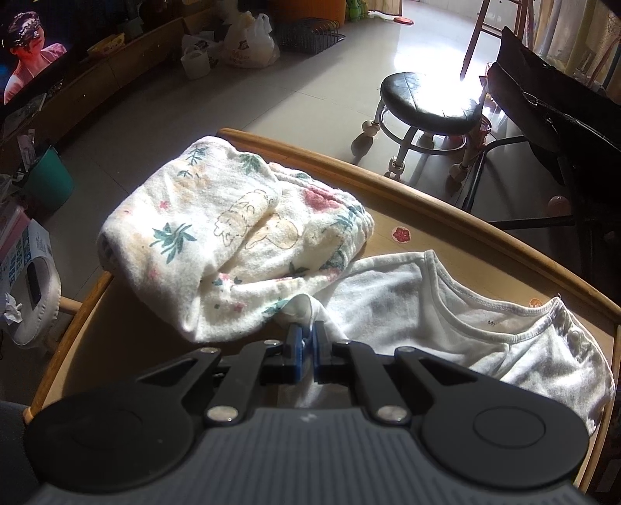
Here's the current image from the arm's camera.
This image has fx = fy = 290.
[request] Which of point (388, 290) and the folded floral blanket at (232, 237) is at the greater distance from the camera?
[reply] Point (388, 290).
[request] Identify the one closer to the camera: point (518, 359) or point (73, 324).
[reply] Point (518, 359).
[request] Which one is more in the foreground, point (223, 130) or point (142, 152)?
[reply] Point (223, 130).
